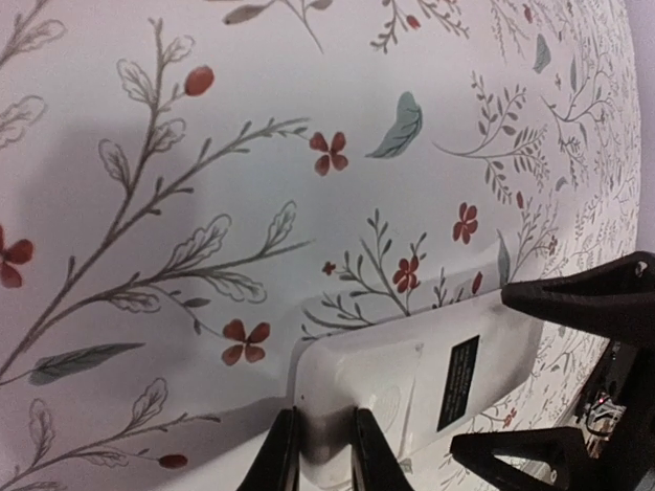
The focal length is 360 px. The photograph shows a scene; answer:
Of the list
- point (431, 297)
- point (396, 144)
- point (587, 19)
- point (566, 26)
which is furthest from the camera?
point (587, 19)

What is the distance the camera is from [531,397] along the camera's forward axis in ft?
0.746

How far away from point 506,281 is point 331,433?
11.8cm

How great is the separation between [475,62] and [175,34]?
4.45 inches

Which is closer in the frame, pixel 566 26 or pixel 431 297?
pixel 431 297

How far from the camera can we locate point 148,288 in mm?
73

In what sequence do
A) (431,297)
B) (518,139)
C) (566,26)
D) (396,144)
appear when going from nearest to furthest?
(396,144) < (431,297) < (518,139) < (566,26)

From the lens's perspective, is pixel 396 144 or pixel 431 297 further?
pixel 431 297

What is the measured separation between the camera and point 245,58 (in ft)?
0.246

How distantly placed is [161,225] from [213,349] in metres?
0.033

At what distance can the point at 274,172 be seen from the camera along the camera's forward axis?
8.5 centimetres

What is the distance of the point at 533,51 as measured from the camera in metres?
0.150

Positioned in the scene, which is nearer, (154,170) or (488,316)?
(154,170)

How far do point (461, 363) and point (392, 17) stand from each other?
11.9 centimetres

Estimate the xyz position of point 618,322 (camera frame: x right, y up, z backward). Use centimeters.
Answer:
(9.5, -2.5, -8.8)

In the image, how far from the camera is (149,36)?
2.44 inches

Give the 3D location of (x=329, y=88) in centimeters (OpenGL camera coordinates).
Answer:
(0.0, 4.2, -8.9)

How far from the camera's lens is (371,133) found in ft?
0.326

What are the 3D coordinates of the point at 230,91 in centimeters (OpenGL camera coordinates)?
(-2.2, 3.5, -7.5)

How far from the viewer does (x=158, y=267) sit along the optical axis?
73mm

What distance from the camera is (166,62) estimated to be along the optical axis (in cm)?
6.6

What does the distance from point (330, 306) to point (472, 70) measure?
0.345 ft

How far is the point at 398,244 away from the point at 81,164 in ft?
0.300
